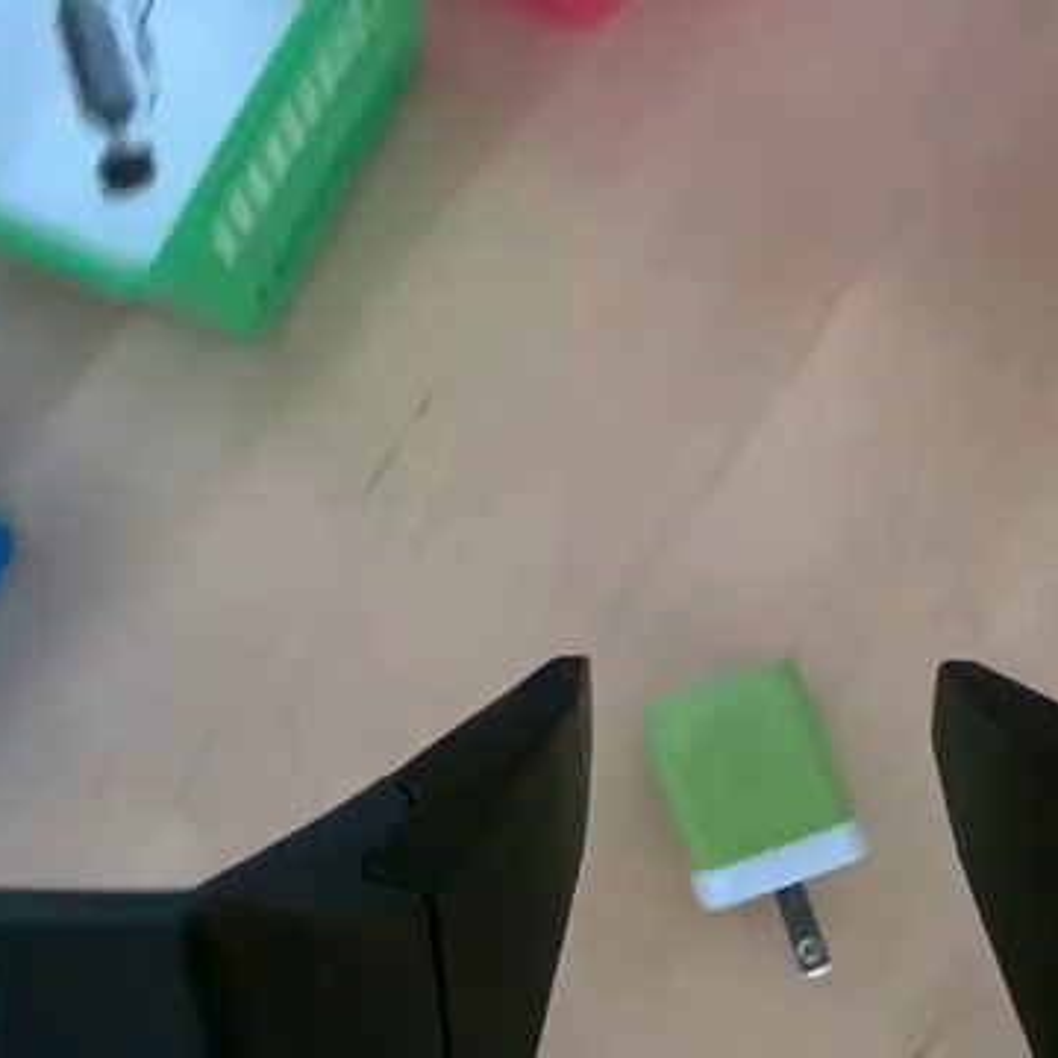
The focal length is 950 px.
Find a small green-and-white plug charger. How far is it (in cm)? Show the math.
Pixel: (742, 783)
Opposite edges: (689, 853), (844, 800)
Apparent size = sqrt((844 - 689)^2 + (853 - 800)^2) = 164 px
Real size ≈ 2.9 cm
Depth = focal length * real size / apparent size = 950 * 2.9 / 164 = 16.8 cm
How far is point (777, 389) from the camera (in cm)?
21.9
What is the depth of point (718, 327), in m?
0.223
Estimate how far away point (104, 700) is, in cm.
20.5
